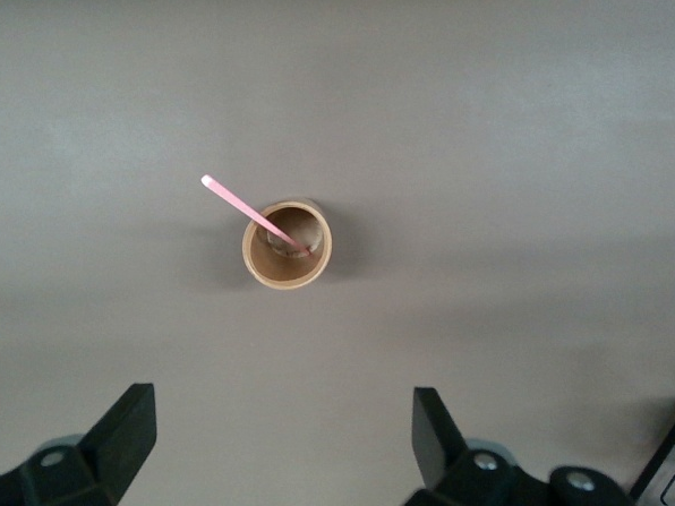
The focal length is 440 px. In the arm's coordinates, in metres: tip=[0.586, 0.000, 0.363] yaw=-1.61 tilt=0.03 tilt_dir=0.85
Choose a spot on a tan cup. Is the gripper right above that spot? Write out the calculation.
Tan cup: at (282, 267)
Spot straight below the gripper: (307, 274)
Offset right in the picture: about -0.028 m
Offset up in the picture: about -0.003 m
Picture right, in the arm's axes = (cos(yaw), sin(yaw)) = (cos(-1.61), sin(-1.61)) = (-0.039, -0.999)
Picture up, in the arm's axes = (-sin(yaw), cos(yaw)) = (0.999, -0.039)
Move = offset right * picture right + offset up * picture up = -0.028 * (-0.039, -0.999) + (-0.003) * (0.999, -0.039) = (-0.002, 0.028) m
Target = tip + move = (0.586, 0.000) + (-0.002, 0.028) = (0.584, 0.028) m
Length of the move = sqrt((-0.002)^2 + 0.028^2) = 0.028 m
Lined up (within 0.02 m)? 0.028 >= 0.02, so no
